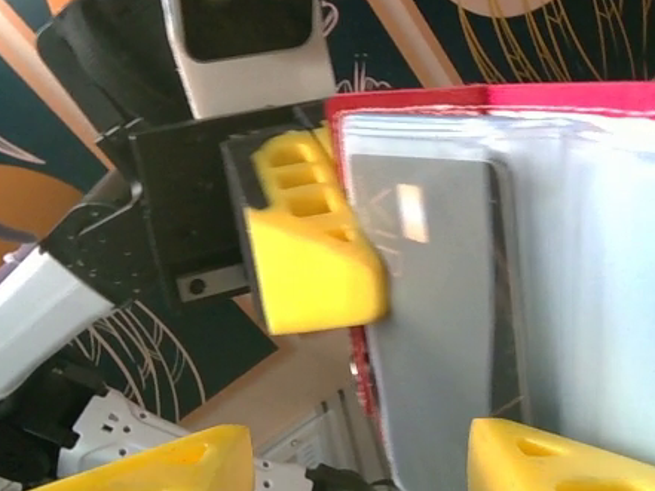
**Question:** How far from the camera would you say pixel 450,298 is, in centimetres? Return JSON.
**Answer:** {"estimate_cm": 10}

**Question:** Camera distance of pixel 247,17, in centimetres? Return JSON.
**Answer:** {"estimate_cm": 18}

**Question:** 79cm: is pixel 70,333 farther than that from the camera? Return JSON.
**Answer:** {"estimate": false}

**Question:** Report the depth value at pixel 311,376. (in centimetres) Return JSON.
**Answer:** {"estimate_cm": 82}

